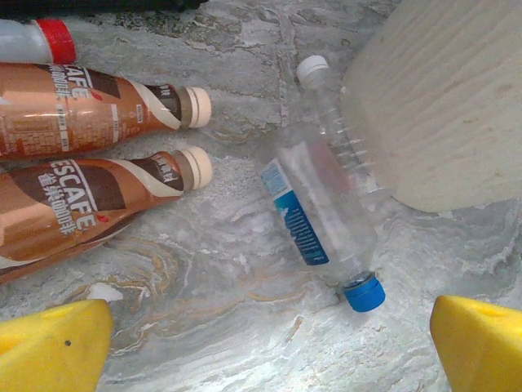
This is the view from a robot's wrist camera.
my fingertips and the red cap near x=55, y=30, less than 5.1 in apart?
no
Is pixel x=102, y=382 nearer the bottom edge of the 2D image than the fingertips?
yes
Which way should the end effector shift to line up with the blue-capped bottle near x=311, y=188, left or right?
right
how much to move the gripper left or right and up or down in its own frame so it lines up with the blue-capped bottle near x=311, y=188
1.3 in to the right, 1.1 in down
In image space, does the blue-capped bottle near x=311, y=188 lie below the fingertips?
no
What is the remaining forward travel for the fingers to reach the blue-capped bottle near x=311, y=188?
6.2 in
